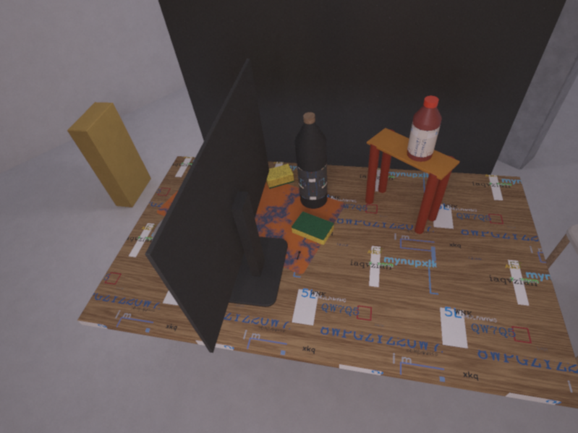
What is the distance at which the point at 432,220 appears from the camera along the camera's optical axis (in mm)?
1073

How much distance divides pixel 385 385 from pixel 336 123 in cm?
108.9

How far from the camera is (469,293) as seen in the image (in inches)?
35.95

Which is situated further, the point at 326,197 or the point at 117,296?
the point at 326,197

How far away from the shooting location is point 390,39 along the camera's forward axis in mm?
1156

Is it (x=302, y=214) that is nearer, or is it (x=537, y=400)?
(x=537, y=400)

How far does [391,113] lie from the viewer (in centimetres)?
135.0

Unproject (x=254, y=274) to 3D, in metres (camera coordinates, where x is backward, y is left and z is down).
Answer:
(-0.984, 0.094, 0.157)

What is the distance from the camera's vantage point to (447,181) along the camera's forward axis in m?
0.956

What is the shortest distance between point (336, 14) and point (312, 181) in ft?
1.758

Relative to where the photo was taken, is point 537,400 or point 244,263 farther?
point 244,263

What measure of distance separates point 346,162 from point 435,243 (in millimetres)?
645

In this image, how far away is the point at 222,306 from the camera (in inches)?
30.88

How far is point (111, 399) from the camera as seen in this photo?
157.1cm

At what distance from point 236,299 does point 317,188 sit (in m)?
0.396

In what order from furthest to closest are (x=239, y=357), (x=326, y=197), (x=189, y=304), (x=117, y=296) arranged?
(x=239, y=357)
(x=326, y=197)
(x=117, y=296)
(x=189, y=304)

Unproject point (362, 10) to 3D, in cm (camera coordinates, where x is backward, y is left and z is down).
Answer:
(-111.0, -22.2, -62.7)

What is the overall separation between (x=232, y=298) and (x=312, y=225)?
31.1cm

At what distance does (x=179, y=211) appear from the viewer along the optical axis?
0.565m

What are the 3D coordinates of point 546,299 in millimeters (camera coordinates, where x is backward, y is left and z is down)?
(-884, -624, 202)

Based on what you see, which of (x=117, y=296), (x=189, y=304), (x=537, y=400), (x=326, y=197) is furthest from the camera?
(x=326, y=197)

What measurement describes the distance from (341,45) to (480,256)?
78.5cm

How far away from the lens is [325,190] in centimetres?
112.0
